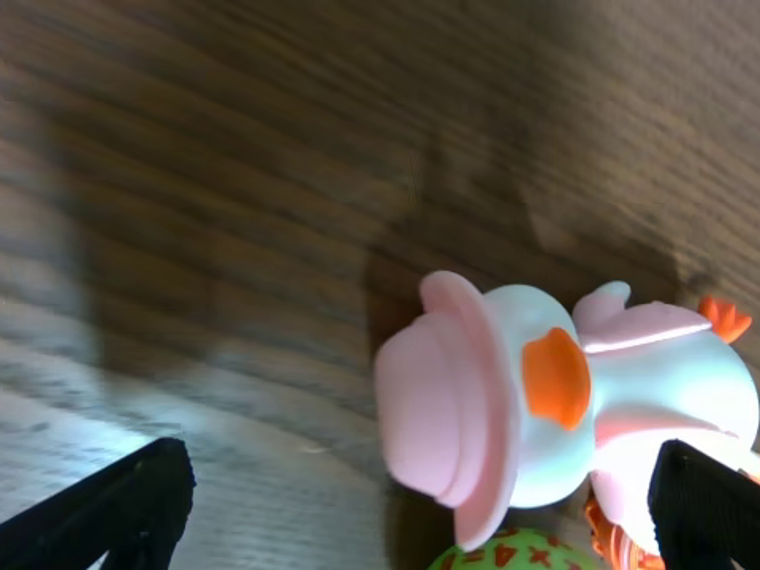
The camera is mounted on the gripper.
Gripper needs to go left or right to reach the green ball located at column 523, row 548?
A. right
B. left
A
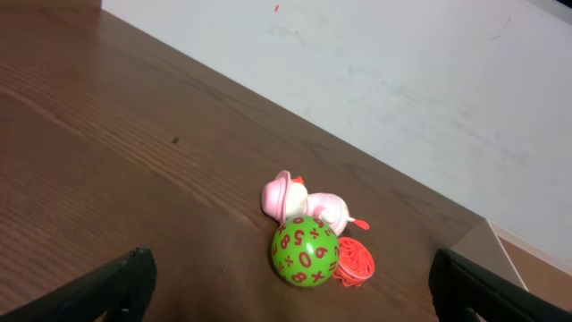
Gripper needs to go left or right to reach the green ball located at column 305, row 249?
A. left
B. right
B
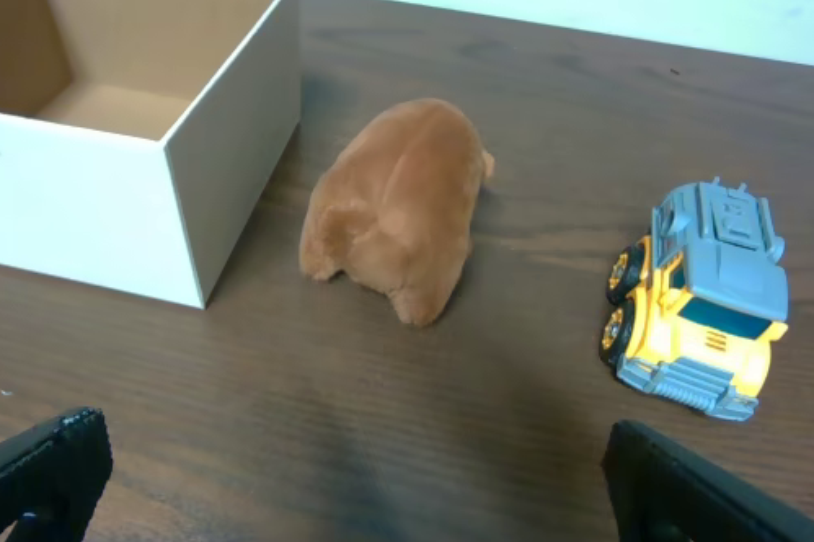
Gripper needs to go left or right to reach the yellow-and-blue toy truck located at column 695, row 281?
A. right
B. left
A
